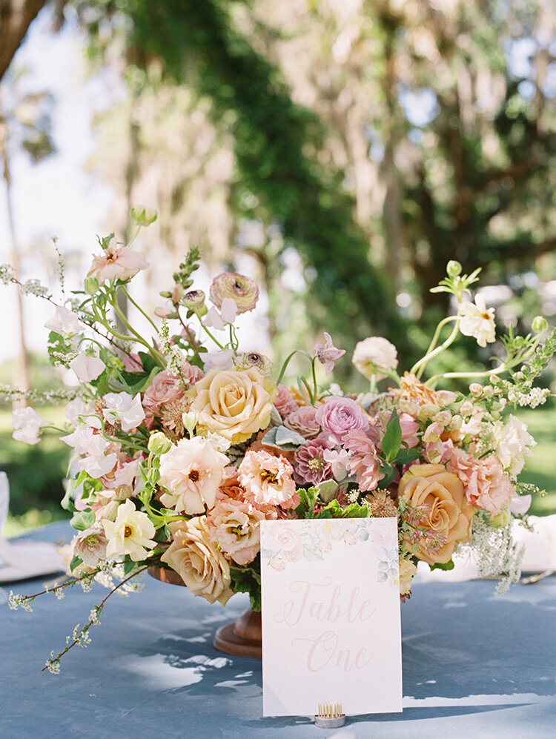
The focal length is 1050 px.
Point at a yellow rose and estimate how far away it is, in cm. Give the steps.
Pixel: (438, 507)
Opposite edges: (423, 465), (451, 558)
Apparent span = √((451 - 423)² + (558 - 465)²) = 97 px
Actual span ≈ 9.2 cm
Distance from the camera = focal length · actual span / apparent span = 1050 · 9.2 / 97 = 99.6 cm
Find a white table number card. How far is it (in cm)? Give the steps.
Pixel: (331, 616)
Opposite edges: (329, 519), (332, 703)
Apparent span = √((332 - 329)² + (703 - 519)²) = 184 px
Actual span ≈ 16.4 cm
Distance from the camera = focal length · actual span / apparent span = 1050 · 16.4 / 184 = 93.6 cm
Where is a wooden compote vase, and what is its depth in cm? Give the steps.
Pixel: (233, 631)
Opposite edges: (151, 567), (261, 653)
Apparent span = √((261 - 151)² + (653 - 567)²) = 140 px
Actual span ≈ 14.8 cm
Distance from the camera = focal length · actual span / apparent span = 1050 · 14.8 / 140 = 111.0 cm
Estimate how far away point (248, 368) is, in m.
1.033
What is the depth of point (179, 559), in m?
0.982
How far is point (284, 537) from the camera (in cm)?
94.3
